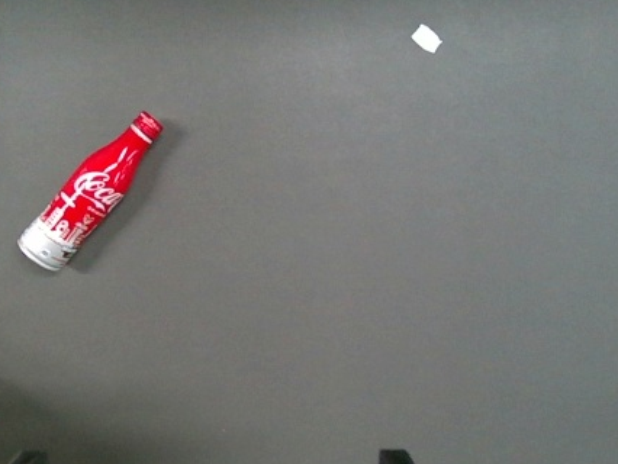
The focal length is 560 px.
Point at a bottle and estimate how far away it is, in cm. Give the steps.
Location: (96, 187)
Edges: (34, 260), (154, 119)
Apparent span = √((154 − 34)² + (260 − 119)²) = 185 px
True span ≈ 18.5 cm
Depth = focal length × true span ÷ apparent span = 560 × 18.5 ÷ 185 = 56.0 cm
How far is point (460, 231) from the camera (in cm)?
59.7
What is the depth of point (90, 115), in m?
0.587
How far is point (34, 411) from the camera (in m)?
0.621
